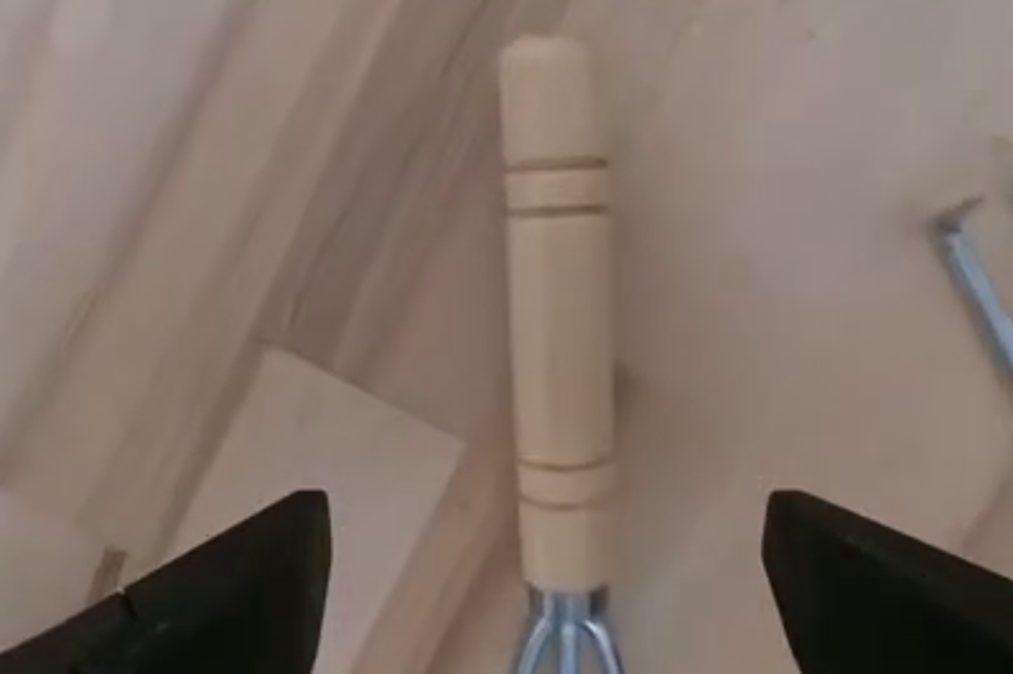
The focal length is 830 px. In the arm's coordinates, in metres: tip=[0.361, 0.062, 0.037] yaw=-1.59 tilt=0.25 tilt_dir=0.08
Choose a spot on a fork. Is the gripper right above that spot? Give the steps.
Fork: at (551, 512)
Spot straight below the gripper: (544, 483)
Error right in the image ~ 0.001 m
Error up in the image ~ -0.005 m
Image right, in the arm's axes = (cos(yaw), sin(yaw)) = (cos(-1.59), sin(-1.59)) = (-0.019, -1.000)
Image up, in the arm's axes = (-sin(yaw), cos(yaw)) = (1.000, -0.019)
Move = error right * image right + error up * image up = 0.001 * (-0.019, -1.000) + (-0.005) * (1.000, -0.019) = (-0.005, -0.001) m
Goal = tip + move = (0.361, 0.062) + (-0.005, -0.001) = (0.356, 0.061) m
Distance to move = sqrt((-0.005)**2 + (-0.001)**2) = 0.005 m
Lined up (within 0.02 m)? 0.005 < 0.02, so yes
